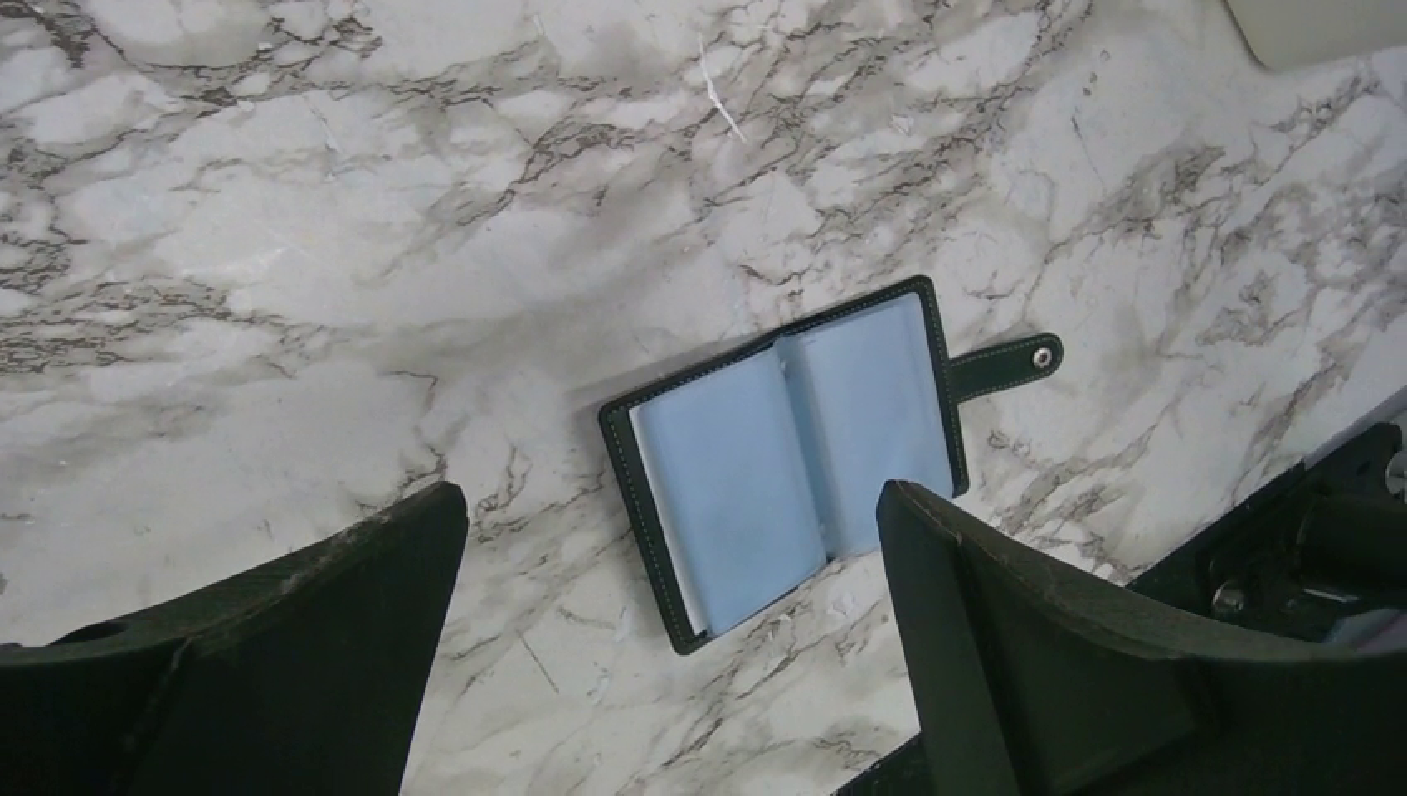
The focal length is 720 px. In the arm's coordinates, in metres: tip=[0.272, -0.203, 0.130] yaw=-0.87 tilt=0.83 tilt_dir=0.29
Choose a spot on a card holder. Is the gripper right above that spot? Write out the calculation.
Card holder: pixel (759, 443)
Where the gripper would land: (555, 422)
Offset right in the image: about 0.074 m
Offset up in the image: about -0.010 m
Image right, in the arm's axes = (cos(yaw), sin(yaw)) = (cos(-0.87), sin(-0.87)) = (0.645, -0.764)
Image up, in the arm's axes = (-sin(yaw), cos(yaw)) = (0.764, 0.645)
Move = offset right * image right + offset up * image up = 0.074 * (0.645, -0.764) + (-0.010) * (0.764, 0.645) = (0.040, -0.063) m
Goal = tip + move = (0.272, -0.203) + (0.040, -0.063) = (0.312, -0.266) m
Length of the move = sqrt(0.040^2 + (-0.063)^2) = 0.075 m
Lined up (within 0.02 m)? 0.075 >= 0.02, so no
